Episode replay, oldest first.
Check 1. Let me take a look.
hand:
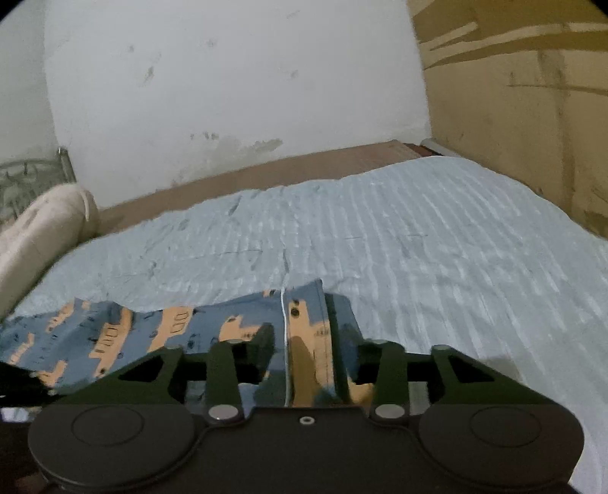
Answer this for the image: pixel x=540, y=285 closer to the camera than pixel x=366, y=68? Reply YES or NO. YES
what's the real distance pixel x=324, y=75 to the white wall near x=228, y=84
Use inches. 19 inches
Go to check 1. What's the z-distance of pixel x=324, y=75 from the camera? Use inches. 45 inches
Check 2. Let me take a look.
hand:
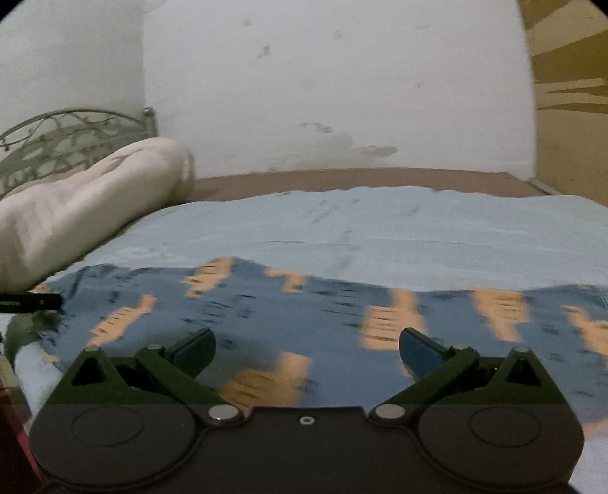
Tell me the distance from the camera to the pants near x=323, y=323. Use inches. 8 inches
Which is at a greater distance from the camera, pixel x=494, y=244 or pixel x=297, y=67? Pixel x=297, y=67
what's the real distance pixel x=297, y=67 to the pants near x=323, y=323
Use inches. 58 inches
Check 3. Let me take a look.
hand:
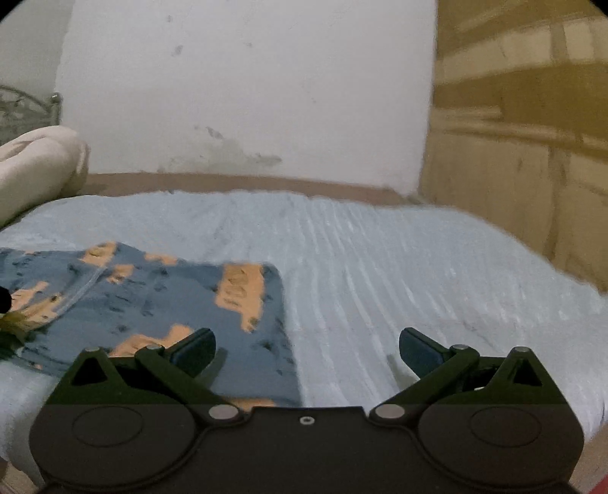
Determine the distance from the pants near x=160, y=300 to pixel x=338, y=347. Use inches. 6 inches
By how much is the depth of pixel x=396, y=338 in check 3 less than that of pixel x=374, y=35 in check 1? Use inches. 32 inches
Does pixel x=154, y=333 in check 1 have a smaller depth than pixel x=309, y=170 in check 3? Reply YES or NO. YES
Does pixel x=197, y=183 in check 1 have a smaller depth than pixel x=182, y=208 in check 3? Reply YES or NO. NO
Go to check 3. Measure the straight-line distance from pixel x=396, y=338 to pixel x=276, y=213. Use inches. 13 inches
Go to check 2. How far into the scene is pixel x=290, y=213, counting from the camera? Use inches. 20 inches
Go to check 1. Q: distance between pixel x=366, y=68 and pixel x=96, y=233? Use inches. 58 inches
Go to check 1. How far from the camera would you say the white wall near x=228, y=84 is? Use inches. 47 inches
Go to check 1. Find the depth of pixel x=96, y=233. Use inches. 39 inches
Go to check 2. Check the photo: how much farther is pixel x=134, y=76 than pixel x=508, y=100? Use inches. 17 inches
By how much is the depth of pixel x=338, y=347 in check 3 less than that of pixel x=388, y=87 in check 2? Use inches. 38 inches
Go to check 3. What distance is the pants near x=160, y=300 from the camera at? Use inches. 8 inches
